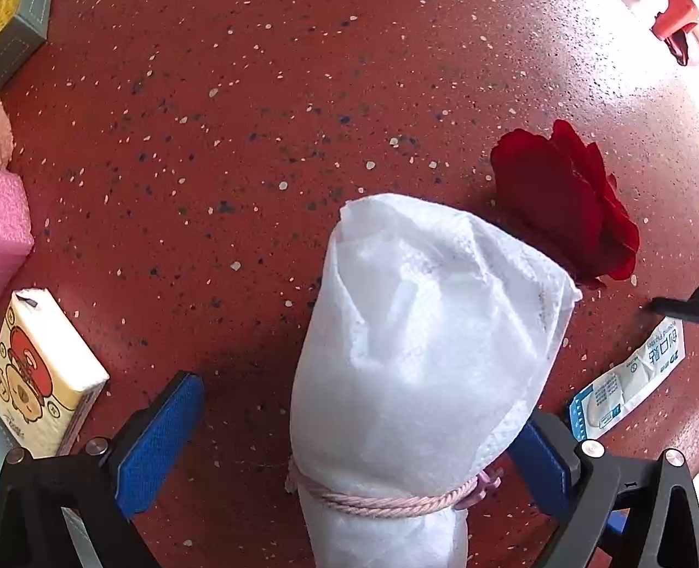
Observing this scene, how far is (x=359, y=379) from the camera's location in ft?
0.210

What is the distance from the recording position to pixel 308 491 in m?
0.074

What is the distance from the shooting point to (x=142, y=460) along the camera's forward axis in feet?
0.228

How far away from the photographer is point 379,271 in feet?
0.224

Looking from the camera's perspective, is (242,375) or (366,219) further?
(242,375)

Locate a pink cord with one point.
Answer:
[385,504]

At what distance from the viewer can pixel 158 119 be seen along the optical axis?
0.118m

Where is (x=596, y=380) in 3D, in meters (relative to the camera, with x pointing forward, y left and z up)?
(0.119, -0.113, -0.044)

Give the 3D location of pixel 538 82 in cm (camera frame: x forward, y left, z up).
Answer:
(11.7, -8.7, 9.1)

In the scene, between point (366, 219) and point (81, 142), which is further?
point (81, 142)

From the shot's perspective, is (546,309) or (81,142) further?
(81,142)

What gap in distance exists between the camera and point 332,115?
118mm

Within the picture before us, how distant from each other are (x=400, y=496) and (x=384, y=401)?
2.9 cm

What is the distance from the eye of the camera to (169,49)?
0.117 m

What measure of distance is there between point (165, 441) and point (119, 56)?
0.603ft

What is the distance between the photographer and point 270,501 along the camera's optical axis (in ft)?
0.404

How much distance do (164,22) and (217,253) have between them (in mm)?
133

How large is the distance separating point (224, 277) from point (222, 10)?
13.3cm
